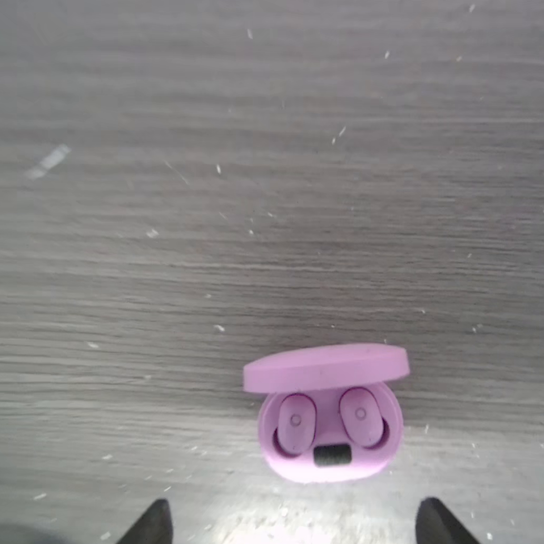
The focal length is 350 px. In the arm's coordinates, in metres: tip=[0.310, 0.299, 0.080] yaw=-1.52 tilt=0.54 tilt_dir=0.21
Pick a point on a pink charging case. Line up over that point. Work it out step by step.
Pink charging case: pixel (328, 427)
Where the gripper would land: (313, 464)
Error right in the picture ~ 0.006 m
Error up in the picture ~ 0.013 m
Picture right, in the arm's axes = (cos(yaw), sin(yaw)) = (cos(-1.52), sin(-1.52)) = (0.051, -0.999)
Picture up, in the arm's axes = (-sin(yaw), cos(yaw)) = (0.999, 0.051)
Move = error right * picture right + error up * picture up = 0.006 * (0.051, -0.999) + 0.013 * (0.999, 0.051) = (0.013, -0.005) m
Goal = tip + move = (0.310, 0.299) + (0.013, -0.005) = (0.323, 0.294) m
Distance to move = sqrt(0.013**2 + (-0.005)**2) = 0.014 m
Lined up before moving (within 0.02 m)? 0.014 < 0.02, so yes
